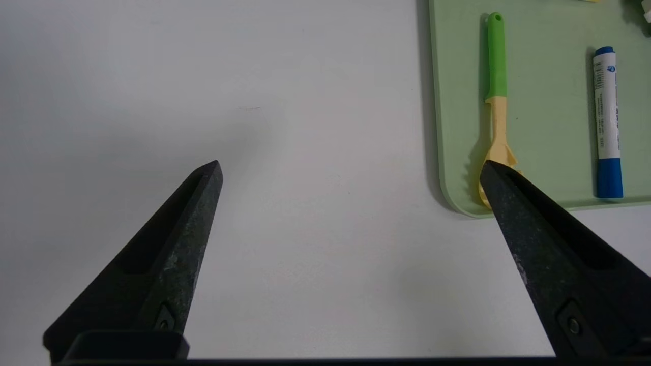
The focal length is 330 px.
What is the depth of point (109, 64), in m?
0.226
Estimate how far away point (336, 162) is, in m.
0.260
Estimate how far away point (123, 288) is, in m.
0.068
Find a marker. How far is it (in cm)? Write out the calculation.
Location: (604, 67)
Endpoints: (605, 47), (610, 197)
Size in pixels = sqrt((610 - 605)**2 + (197 - 47)**2) = 150 px
True size ~ 14.2 cm
Depth = focal length * true size / size in pixels = 330 * 14.2 / 150 = 31.2 cm
